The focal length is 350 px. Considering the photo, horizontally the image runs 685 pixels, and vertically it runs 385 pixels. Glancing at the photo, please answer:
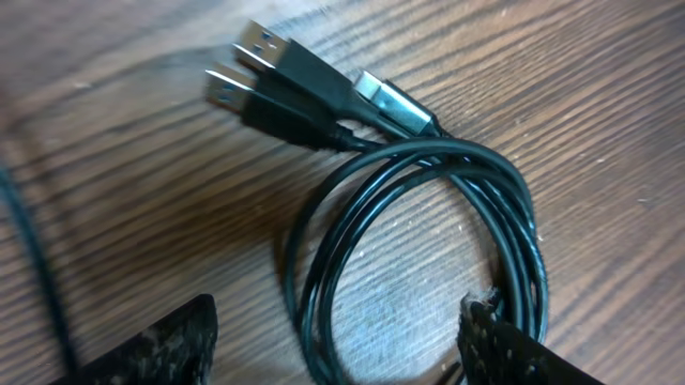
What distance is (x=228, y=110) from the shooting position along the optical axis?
11.5 centimetres

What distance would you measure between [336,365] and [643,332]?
0.512 ft

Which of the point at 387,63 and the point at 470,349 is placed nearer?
the point at 470,349

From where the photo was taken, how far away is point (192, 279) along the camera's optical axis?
0.120 meters

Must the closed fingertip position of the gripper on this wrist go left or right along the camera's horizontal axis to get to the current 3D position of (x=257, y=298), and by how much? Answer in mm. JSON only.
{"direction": "left", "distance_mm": 30}

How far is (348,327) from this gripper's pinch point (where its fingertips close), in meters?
0.045

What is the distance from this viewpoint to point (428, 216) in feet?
0.445

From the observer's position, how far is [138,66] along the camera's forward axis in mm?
107

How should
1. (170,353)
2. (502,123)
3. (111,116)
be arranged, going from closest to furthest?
(170,353) < (111,116) < (502,123)

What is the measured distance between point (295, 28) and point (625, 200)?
16.0cm

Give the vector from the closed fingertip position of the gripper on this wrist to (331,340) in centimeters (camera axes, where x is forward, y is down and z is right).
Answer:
(3.3, 2.1, -0.4)

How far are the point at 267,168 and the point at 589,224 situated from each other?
141 mm

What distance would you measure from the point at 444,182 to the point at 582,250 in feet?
0.252

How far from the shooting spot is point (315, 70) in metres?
0.110

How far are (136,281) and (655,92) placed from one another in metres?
0.221

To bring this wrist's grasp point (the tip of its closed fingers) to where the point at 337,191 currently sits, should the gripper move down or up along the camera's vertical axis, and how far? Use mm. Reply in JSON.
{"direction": "up", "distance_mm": 34}

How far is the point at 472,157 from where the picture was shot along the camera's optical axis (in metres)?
0.119

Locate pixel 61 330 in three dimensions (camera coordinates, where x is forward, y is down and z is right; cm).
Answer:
(11.4, 4.6, -9.3)

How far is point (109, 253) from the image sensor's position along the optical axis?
0.113 meters

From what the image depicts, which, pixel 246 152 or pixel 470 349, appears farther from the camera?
pixel 246 152

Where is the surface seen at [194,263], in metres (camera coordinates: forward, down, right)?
(0.120, 0.024, -0.051)

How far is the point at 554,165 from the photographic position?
0.145 metres

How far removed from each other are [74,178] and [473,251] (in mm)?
145

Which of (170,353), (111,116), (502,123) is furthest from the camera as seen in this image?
(502,123)

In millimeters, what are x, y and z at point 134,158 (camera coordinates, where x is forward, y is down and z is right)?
(111, -11, -67)

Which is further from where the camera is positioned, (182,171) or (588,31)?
(588,31)

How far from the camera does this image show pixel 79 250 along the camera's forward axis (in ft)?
0.365
